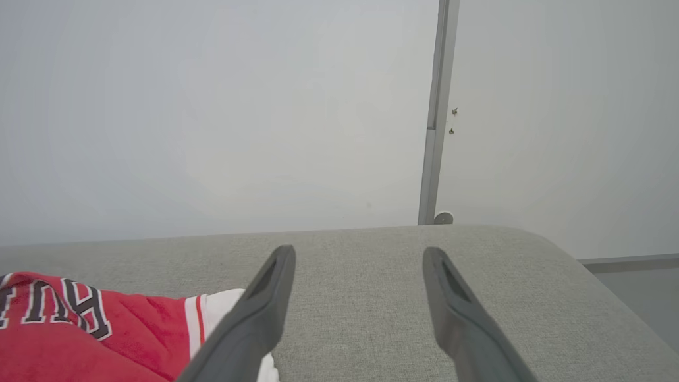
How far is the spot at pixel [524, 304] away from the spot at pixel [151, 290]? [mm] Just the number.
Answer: 378
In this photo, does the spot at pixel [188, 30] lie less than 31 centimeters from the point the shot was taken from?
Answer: No
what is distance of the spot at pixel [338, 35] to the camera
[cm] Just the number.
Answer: 49.4
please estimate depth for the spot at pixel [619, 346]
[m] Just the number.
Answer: 0.266
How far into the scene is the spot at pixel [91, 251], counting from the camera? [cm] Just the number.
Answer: 42.2
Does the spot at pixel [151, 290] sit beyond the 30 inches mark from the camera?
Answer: No
